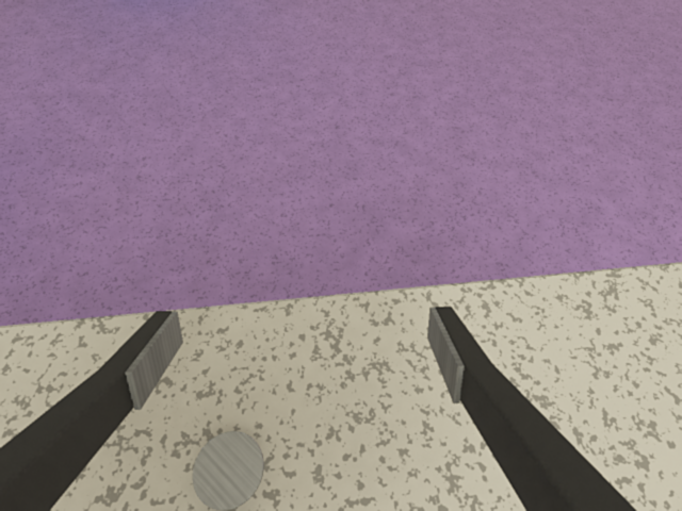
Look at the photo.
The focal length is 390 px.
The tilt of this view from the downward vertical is 35 deg.
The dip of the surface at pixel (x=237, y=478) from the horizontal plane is 0 deg.
